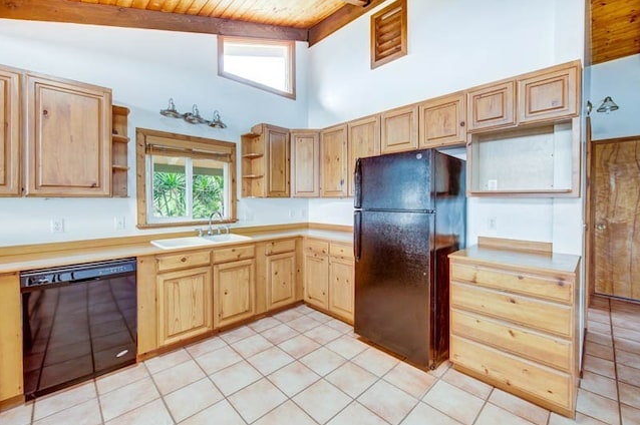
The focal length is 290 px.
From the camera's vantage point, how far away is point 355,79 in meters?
3.73

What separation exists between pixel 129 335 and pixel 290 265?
5.58 feet

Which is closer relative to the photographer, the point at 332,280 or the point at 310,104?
the point at 332,280

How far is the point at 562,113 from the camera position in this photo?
6.52ft

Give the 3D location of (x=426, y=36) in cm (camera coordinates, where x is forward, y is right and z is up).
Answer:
(302, 112, 184)

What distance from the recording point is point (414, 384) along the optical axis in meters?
2.14

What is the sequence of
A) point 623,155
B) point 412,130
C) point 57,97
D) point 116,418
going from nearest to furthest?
point 116,418 < point 57,97 < point 412,130 < point 623,155

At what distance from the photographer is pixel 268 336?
288 centimetres

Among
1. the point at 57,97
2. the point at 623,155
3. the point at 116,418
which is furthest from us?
the point at 623,155

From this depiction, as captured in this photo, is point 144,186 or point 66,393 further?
point 144,186

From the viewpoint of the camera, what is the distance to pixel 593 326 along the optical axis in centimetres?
306

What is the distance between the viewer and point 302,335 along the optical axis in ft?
9.50

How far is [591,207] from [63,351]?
5.65 m

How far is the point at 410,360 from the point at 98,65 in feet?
12.3

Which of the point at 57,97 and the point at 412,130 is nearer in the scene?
the point at 57,97

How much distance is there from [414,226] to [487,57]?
5.59 ft

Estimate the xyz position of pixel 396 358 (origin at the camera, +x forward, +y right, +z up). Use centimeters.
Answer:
(250, 66, -126)

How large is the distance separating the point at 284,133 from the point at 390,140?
1.40 m

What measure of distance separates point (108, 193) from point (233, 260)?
3.99ft

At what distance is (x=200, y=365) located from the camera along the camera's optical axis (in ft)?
7.83

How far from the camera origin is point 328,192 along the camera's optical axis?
142 inches

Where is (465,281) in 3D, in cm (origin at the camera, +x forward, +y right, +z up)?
(217, 110, -52)

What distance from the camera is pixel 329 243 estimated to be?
326 cm
